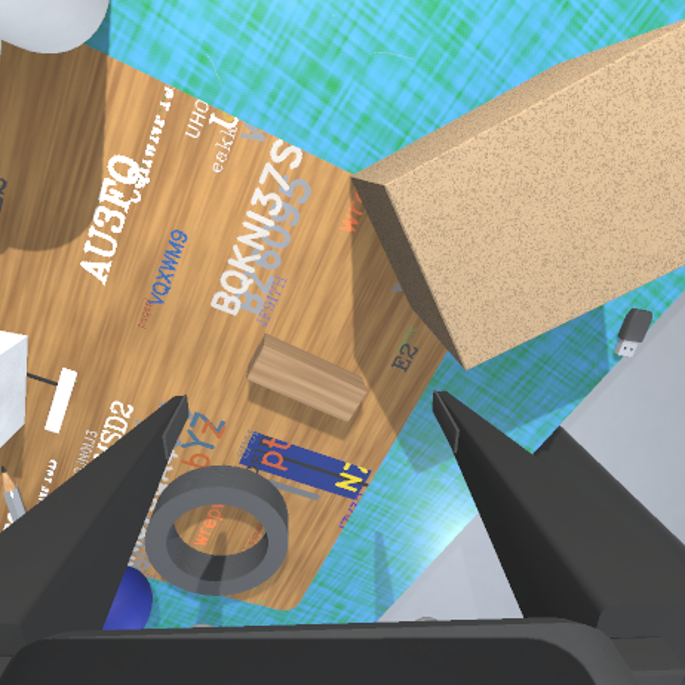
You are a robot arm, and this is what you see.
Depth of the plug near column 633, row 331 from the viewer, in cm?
Looks like 32.5 cm.
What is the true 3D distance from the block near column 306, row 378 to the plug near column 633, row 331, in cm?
Best guess: 23.8 cm.
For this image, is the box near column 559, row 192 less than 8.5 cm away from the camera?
Nope.
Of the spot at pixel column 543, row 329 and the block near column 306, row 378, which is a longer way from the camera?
The block near column 306, row 378, by depth.
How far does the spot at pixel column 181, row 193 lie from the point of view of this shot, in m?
0.253 m.
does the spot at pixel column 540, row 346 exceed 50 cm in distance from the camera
Nope.
